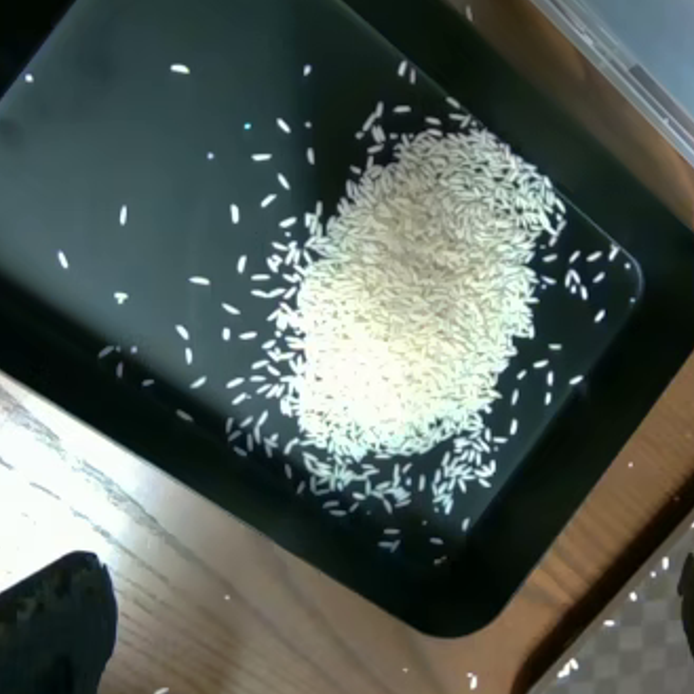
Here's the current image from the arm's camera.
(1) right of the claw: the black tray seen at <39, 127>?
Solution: no
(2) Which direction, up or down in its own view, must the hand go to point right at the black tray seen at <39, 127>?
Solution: up
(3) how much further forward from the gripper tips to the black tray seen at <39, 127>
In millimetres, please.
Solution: ~185mm
